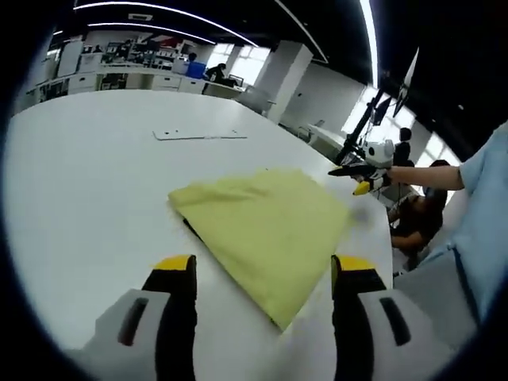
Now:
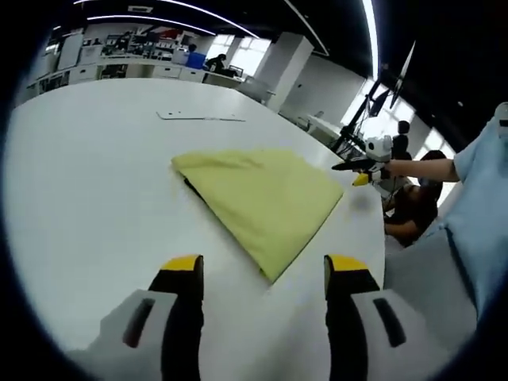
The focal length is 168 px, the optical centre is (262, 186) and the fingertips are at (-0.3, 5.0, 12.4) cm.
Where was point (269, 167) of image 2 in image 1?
[274, 195]
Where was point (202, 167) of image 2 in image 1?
[203, 203]
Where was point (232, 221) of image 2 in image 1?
[238, 270]
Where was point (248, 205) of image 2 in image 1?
[254, 247]
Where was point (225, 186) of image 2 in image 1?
[228, 225]
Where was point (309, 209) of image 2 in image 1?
[319, 241]
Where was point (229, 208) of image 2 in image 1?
[234, 254]
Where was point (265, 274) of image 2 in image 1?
[276, 324]
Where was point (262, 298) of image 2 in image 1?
[271, 344]
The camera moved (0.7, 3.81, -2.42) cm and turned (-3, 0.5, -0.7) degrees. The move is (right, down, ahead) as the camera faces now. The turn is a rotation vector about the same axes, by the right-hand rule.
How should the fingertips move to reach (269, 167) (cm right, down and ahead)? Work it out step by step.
In image 1: (274, 195)
Lens distortion: small
Without the rotation = (274, 195) rotated by (3, -0.5, 0.7) degrees = (272, 186)
Disparity in y = 186 - 167 = 19 px
Pixels from centre = 186 - 186 = 0 px
Depth = (focal length × move down - pixels from centre × move ahead) / disparity = (168 × 3.81 - 0 × (-2.42)) / 19 = (640.08 - 0) / 19 = 640.08 / 19 = 33.7 cm
Right of the camera = (x - centre x) × depth / focal length = (269 - 262) × 33.7 / 168 = 1.4 cm
Down from the camera = (y - centre y) × depth / focal length = (167 - 186) × 33.7 / 168 = -3.8 cm
From the fingertips = (right, down, depth) - fingertips = (1.4, -3.8, 33.7) - (-0.3, 5.0, 12.4) = (1.7, -8.8, 21.3) cm
Would closing now pinch that exact spot? no
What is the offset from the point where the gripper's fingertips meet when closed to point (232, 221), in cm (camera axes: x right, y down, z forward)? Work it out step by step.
In image 1: (238, 270)
Lens distortion: too large to triangulate
Estimated depth ≈ 19.4 cm
Right of the camera ≈ -3.5 cm
Down from the camera ≈ 4.2 cm
From the fingertips = (right, down, depth) - fingertips = (-3.5, 4.2, 19.4) - (-0.3, 5.0, 12.4) = (-3.2, -0.8, 7.0) cm
Would closing now pinch that exact spot? no
